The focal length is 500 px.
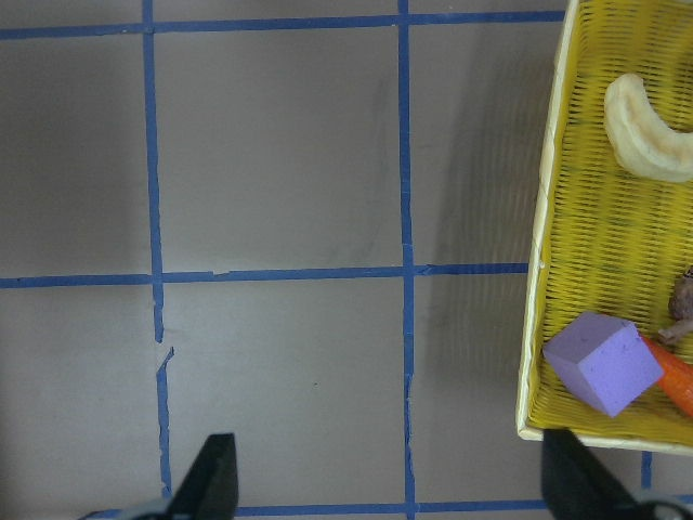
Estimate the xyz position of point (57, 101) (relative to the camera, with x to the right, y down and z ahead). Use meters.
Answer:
(-0.283, -0.149, 0.478)

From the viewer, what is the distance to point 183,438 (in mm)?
499

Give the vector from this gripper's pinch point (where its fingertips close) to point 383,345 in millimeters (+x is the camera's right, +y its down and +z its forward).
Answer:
(19, 27, 333)

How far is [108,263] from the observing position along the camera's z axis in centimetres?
48.8

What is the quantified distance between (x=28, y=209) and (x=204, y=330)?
207mm

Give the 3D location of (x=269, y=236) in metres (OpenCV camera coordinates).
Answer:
(-0.082, -0.019, 0.486)

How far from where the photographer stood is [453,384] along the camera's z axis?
0.495 metres

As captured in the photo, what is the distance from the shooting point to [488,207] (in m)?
0.484

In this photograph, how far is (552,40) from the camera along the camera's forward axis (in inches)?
18.67

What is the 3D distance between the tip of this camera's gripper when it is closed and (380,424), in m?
0.354

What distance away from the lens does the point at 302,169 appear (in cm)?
48.2

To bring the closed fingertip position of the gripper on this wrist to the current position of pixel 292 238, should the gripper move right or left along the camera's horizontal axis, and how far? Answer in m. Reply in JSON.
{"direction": "left", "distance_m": 0.069}

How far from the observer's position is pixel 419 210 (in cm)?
48.4

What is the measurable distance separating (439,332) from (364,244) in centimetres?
11.3

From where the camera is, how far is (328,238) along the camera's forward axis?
0.486 meters

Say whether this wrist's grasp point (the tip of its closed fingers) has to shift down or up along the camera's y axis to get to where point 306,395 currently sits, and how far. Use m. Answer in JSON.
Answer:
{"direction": "down", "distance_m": 0.078}

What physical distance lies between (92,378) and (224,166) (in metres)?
0.249

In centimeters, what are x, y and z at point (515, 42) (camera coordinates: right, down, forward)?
(15.5, -20.3, 47.4)

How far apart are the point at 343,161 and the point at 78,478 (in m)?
0.415

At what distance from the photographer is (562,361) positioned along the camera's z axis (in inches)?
17.25

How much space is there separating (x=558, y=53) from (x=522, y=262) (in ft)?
0.621

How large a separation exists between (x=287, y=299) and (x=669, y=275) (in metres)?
0.371

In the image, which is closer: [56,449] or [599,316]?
[599,316]
